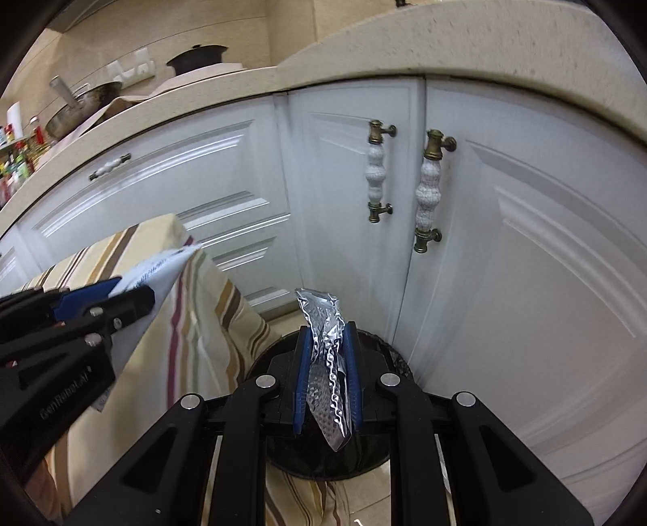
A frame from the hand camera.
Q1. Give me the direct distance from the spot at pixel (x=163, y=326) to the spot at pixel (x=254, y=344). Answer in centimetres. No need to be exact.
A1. 38 centimetres

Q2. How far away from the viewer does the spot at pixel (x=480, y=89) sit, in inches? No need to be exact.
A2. 5 inches

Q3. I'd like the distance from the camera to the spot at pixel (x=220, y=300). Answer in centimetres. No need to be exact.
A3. 44 centimetres

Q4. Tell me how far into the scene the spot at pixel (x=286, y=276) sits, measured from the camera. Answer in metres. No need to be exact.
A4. 0.77 metres

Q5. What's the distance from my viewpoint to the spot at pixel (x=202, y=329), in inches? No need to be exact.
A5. 11 inches

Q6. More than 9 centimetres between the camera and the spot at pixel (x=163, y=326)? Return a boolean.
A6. true

